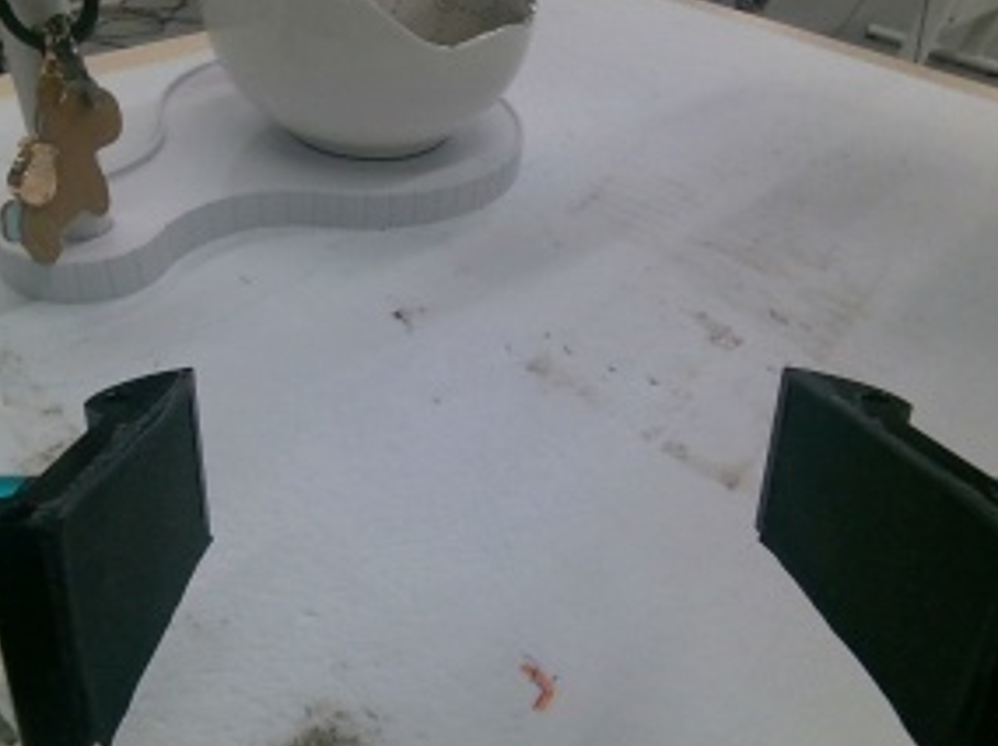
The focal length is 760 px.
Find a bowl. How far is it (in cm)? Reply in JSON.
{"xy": [372, 64], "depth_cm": 27.5}
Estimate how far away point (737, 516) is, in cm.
21.5
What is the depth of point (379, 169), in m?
0.319
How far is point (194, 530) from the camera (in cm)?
10.1
